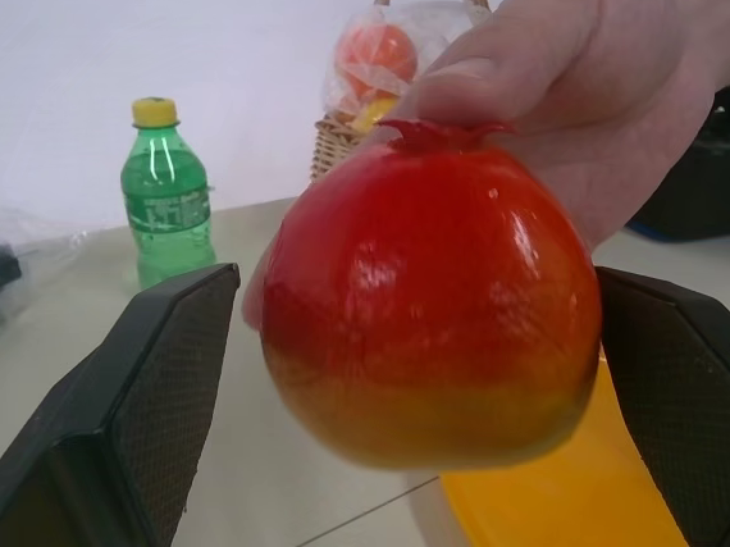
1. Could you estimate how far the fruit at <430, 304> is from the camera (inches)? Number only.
3
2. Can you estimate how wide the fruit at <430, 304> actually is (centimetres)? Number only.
6
